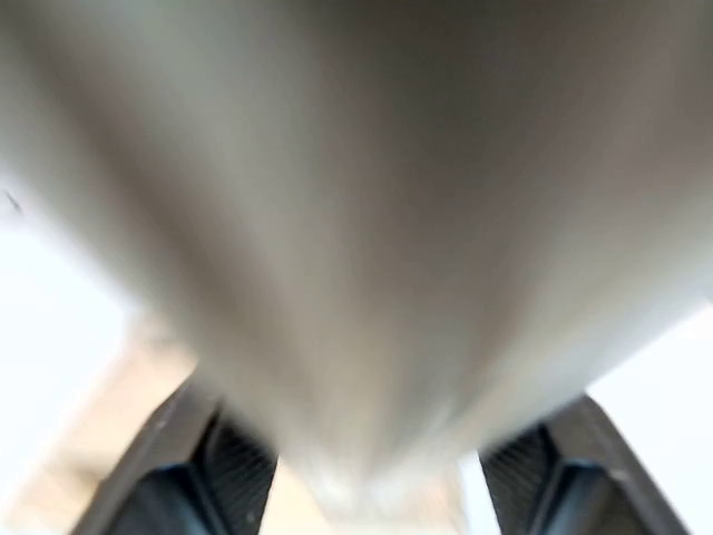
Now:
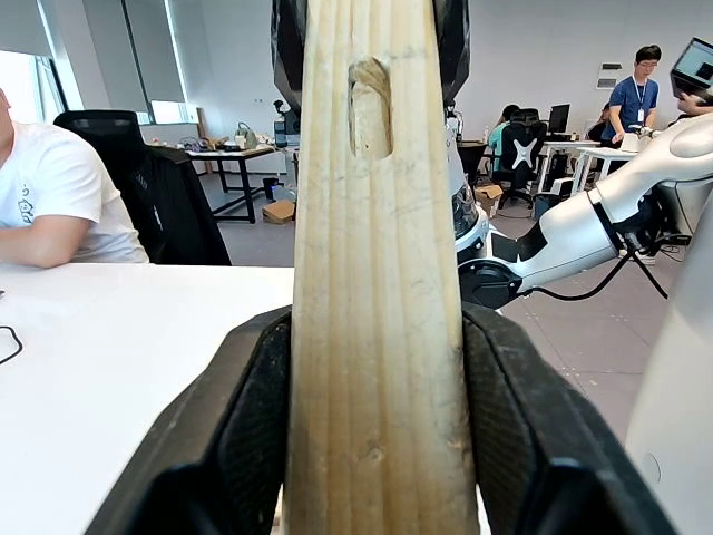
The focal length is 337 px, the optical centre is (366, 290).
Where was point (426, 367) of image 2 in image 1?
moved
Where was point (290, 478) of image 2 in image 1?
on the gripper
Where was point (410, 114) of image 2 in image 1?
out of view
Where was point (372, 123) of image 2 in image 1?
out of view
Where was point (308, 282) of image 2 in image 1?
moved
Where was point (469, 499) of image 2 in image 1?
on the gripper
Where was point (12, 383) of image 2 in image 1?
out of view
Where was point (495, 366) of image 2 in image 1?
on the gripper
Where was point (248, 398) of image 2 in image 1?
on the gripper
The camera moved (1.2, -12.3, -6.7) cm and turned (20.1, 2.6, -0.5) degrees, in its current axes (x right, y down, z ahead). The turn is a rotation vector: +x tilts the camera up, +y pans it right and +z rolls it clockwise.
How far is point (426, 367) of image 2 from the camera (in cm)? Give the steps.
In image 1: it moved, so can't triangulate
Estimated depth: about 7.3 cm
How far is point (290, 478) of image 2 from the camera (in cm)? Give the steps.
In image 1: it moves with the camera, so can't triangulate
Estimated depth: about 7.0 cm
